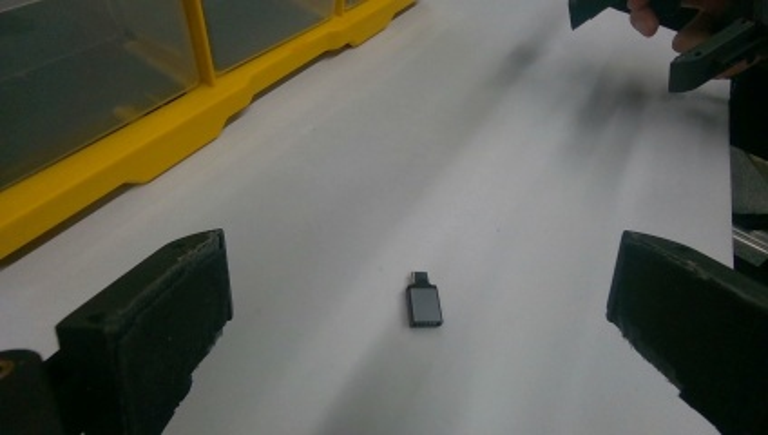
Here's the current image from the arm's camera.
Q: Roughly how long would you say the adapter is (centimetres)?
A: The longest measurement of the adapter is around 2.6cm.
Q: I'm about to grab the adapter. How wide is it (centimetres)?
A: The real width of the adapter is roughly 1.5cm.
Q: Please report the distance between the lens and the adapter. In centimetres, please.
A: The camera sees the adapter at a depth of 18.0cm.
